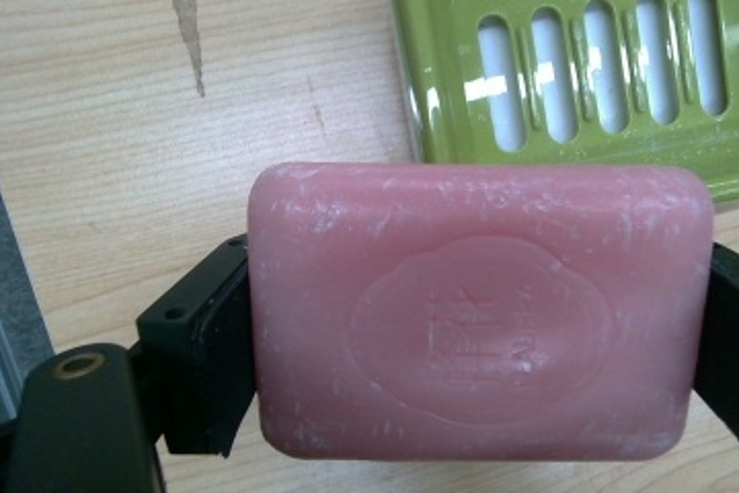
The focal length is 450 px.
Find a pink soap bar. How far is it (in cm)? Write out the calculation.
Position in the image: (481, 292)
Opposite edges: (253, 312), (701, 312)
Apparent size = 701 - 253 = 448 px
Real size ≈ 7.6 cm
Depth = focal length * real size / apparent size = 450 * 7.6 / 448 = 7.6 cm
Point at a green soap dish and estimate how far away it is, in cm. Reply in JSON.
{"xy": [698, 85], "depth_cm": 14.7}
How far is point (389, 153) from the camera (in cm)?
15.0
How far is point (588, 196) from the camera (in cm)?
6.9
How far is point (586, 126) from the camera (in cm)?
14.3
